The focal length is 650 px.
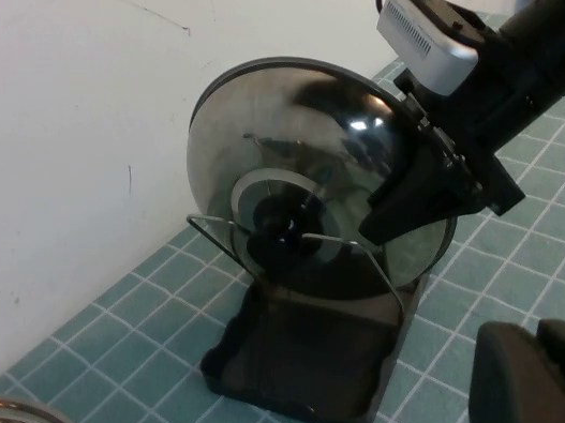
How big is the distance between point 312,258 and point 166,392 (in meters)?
0.179

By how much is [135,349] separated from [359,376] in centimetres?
20.7

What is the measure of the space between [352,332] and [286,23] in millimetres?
344

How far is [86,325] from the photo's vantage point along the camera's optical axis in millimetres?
622

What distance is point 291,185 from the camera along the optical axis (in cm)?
44.5

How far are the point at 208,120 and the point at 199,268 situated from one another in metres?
0.226

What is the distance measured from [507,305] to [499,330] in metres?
0.458

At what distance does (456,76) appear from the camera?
1.080 feet

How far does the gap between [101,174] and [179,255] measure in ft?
0.438

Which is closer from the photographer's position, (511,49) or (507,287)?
(511,49)

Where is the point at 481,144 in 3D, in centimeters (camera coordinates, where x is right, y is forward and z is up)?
(11.3, 37.1, 3.8)

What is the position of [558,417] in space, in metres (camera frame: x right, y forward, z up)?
(0.034, 0.082, -0.025)

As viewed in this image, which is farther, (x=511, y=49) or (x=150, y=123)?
(x=150, y=123)

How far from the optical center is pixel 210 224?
509 mm

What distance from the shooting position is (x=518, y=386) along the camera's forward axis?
0.292ft

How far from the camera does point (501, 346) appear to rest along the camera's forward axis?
101 mm

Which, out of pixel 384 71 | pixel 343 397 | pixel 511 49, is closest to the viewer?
pixel 511 49

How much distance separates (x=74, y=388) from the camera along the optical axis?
56.7 cm

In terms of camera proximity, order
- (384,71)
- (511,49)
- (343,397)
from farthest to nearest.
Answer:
(384,71)
(343,397)
(511,49)

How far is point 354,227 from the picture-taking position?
45.0 centimetres

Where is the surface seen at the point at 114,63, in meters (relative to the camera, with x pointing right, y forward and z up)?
(-0.146, 0.559, 0.128)

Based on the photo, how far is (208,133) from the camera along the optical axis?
18.50 inches

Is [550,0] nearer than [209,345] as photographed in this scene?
Yes
